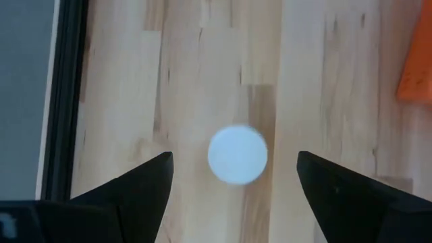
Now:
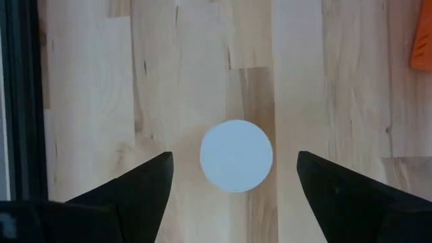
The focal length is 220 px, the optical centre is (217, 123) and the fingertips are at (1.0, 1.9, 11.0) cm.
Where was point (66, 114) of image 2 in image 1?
[97, 108]
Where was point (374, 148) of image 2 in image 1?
[361, 166]
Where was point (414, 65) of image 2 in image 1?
[401, 97]
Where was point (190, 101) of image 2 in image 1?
[203, 108]
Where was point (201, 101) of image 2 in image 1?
[213, 109]
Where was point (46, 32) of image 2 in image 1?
[91, 37]
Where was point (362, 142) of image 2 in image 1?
[351, 159]
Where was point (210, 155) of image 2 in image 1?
[217, 152]
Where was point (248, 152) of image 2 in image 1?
[248, 153]
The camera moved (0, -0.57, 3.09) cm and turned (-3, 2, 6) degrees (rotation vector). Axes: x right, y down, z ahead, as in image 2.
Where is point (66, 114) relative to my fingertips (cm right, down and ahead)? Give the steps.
Match in image 1: (97, 108)
Lens distortion: small
Without the rotation = (97, 108) rotated by (3, -2, -6) degrees = (85, 109)
Parallax in x = 85 - 66 = 19 px
Pixels from centre = 85 - 217 = -132 px
Depth = (focal length * move right - pixels from centre * move ahead) / parallax = (220 * 0 - (-132) * 3.09) / 19 = (0 - (-407.88)) / 19 = 407.88 / 19 = 21.5 cm
Right of the camera: about -15.0 cm
Down from the camera: about -0.9 cm
Offset = (right, down, depth) - fingertips = (-15.0, -0.9, 21.5) - (1.0, 1.9, 11.0) = (-16.0, -2.8, 10.5) cm
Is that point where the fingertips would close? no
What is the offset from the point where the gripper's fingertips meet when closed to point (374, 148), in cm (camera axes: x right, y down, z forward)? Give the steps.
Match in image 1: (361, 166)
Lens distortion: small
Without the rotation = (361, 166) rotated by (3, -2, -6) degrees = (352, 139)
Parallax in x = 352 - 374 = -22 px
Pixels from centre = 352 - 217 = 135 px
Depth = (focal length * move right - pixels from centre * move ahead) / parallax = (220 * 0 - 135 * 3.09) / (-22) = (0 - 417.15) / (-22) = -417.15 / (-22) = 19.0 cm
Right of the camera: about 13.8 cm
Down from the camera: about 2.2 cm
Offset = (right, down, depth) - fingertips = (13.8, 2.2, 19.0) - (1.0, 1.9, 11.0) = (12.8, 0.3, 8.0) cm
Is that point where the fingertips would close? no
